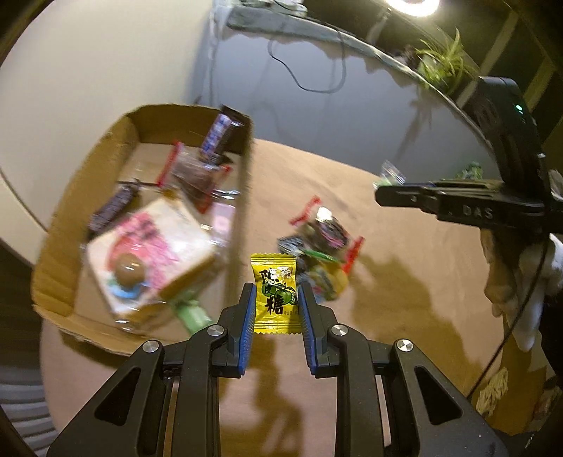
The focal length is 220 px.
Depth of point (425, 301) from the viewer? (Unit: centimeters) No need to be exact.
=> 24 centimeters
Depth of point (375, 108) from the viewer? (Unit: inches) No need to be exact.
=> 22 inches
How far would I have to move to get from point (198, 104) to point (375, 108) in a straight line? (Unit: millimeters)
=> 581 millimeters
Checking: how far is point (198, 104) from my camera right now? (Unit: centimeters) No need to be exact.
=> 59 centimeters
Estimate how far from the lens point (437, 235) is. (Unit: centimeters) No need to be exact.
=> 32 centimeters
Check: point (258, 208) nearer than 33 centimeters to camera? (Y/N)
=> Y
